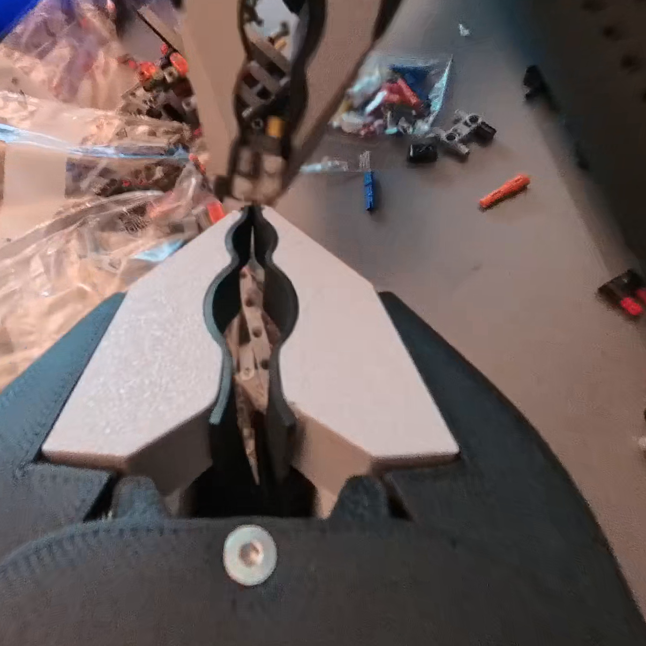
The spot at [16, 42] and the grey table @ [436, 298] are 389 mm apart.
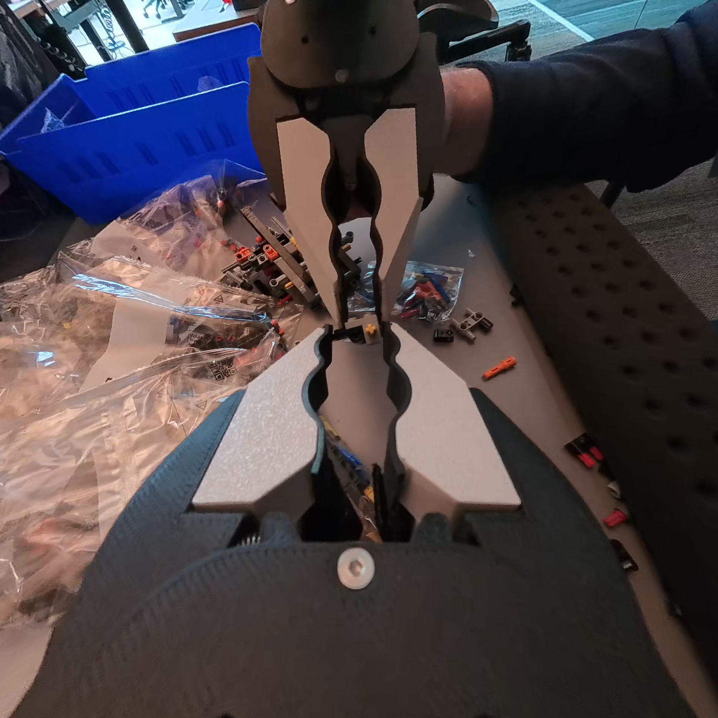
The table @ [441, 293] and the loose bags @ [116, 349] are 264 mm apart.
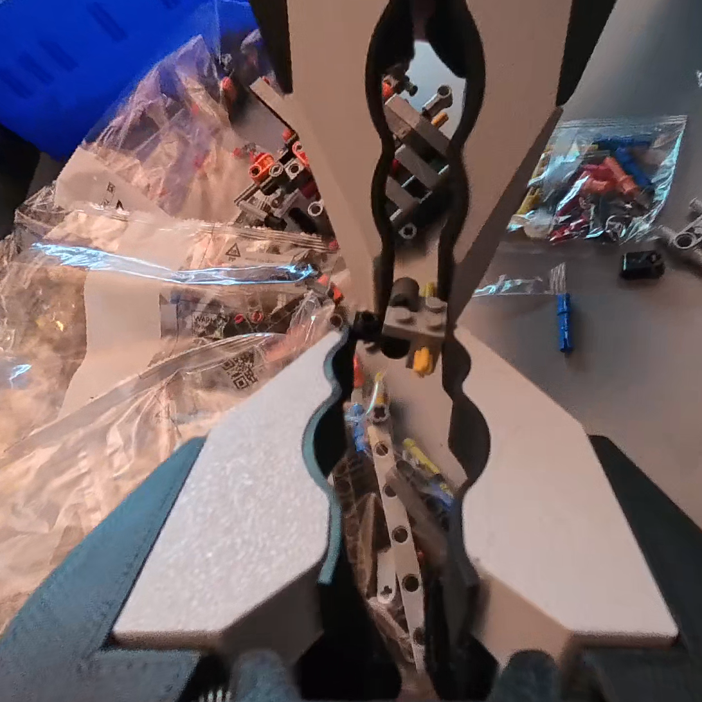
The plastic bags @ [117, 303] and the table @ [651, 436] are 246 mm apart.
